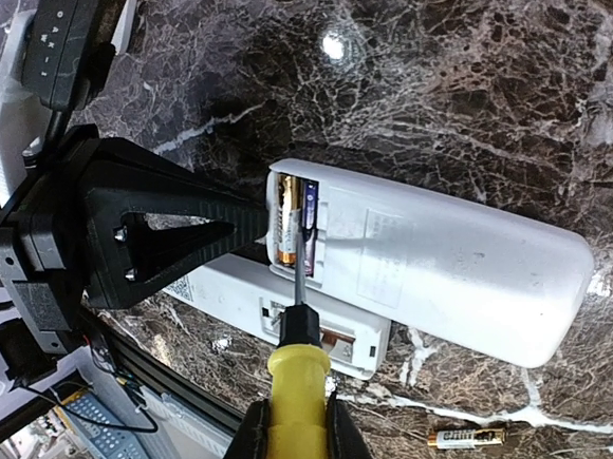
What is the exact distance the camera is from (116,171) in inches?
4.78

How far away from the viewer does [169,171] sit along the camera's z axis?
0.14 metres

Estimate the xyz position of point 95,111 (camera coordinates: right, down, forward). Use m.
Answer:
(-0.160, -0.091, 0.233)

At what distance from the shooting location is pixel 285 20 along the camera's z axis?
133mm

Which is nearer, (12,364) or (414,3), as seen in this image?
(414,3)

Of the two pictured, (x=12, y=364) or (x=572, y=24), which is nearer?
(x=572, y=24)

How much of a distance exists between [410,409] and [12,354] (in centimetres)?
44.8

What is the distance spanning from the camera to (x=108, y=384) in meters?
0.51

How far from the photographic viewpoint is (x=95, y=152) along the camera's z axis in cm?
13.0

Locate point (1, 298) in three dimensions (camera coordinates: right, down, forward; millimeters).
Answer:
(-552, 124, 486)

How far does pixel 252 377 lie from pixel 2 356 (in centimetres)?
33.9

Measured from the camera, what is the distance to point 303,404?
8.5 centimetres

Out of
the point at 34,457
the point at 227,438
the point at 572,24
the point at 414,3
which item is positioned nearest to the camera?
the point at 572,24

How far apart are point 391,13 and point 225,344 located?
0.23m

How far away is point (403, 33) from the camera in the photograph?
0.11 m

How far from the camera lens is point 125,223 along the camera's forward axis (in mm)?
129

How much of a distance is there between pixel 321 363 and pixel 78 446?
4.652 feet

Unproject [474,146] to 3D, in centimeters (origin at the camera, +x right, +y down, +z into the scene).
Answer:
(5.9, -2.9, 11.5)

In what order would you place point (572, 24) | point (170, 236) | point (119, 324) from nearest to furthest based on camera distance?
point (572, 24), point (170, 236), point (119, 324)

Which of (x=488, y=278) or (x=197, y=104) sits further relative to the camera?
(x=197, y=104)

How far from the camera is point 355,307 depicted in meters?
0.15

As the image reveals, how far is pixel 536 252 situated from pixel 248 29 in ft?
0.47
